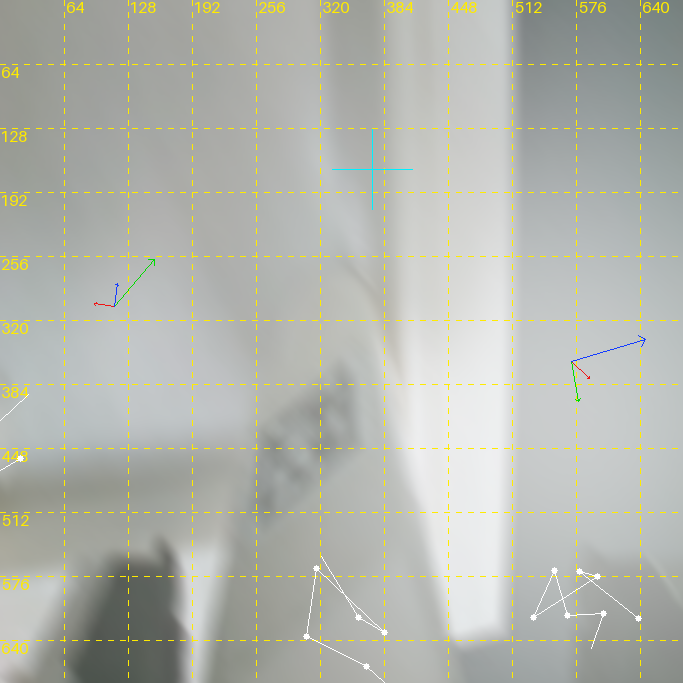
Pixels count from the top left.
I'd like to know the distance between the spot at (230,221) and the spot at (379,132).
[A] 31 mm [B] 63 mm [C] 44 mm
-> C
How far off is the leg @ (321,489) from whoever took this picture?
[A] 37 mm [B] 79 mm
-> B
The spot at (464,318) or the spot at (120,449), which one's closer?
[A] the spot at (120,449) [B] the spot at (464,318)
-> B
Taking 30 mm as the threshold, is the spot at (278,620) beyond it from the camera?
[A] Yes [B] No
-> A
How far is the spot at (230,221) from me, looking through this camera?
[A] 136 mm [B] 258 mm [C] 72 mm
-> A
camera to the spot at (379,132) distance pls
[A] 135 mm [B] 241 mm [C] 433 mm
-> A
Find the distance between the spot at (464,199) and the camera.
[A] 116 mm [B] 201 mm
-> A
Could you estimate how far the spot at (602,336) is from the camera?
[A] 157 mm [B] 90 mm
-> A
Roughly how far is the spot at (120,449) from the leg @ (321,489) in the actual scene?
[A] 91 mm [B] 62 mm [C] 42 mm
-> A
